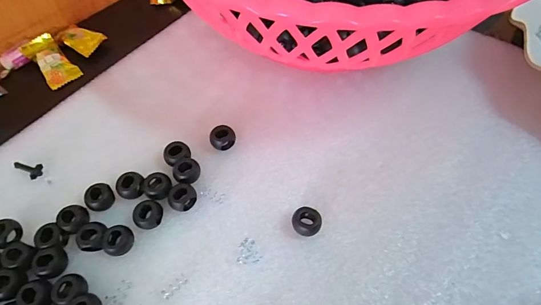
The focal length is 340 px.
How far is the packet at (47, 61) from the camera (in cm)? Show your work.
Edges: (33, 38), (68, 83)
Actual size ≈ 4.8 cm
Size in the image = √((68 − 33)² + (83 − 38)²) = 57 px
Distance from the camera = focal length × actual size ÷ size in the image = 340 × 4.8 ÷ 57 = 28.6 cm
